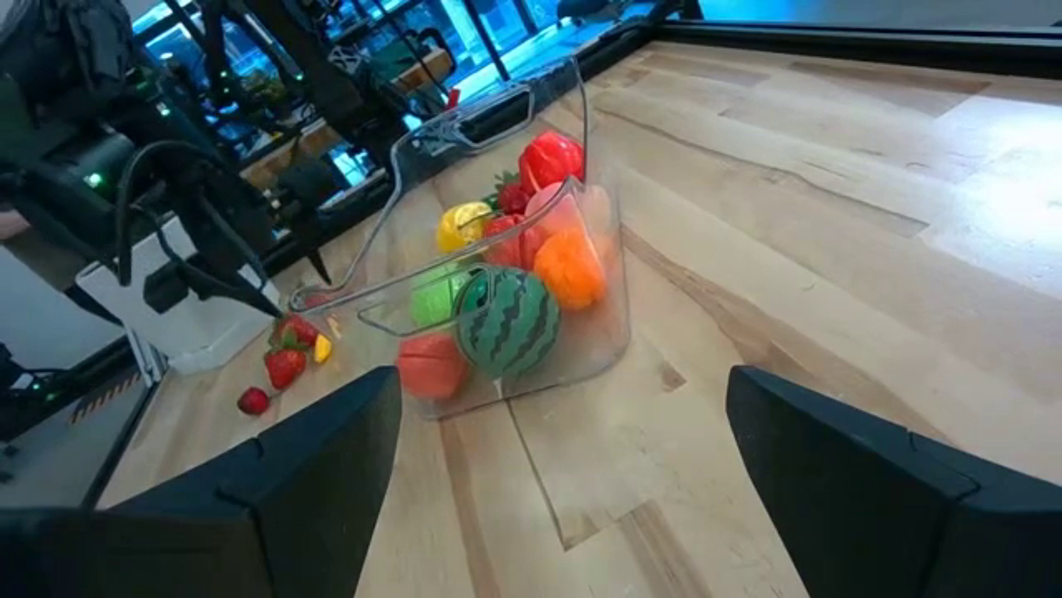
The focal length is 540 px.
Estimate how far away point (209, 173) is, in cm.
41.8
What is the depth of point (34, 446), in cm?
63.4
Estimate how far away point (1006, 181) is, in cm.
26.6
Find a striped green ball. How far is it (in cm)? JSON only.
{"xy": [506, 331], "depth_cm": 28.8}
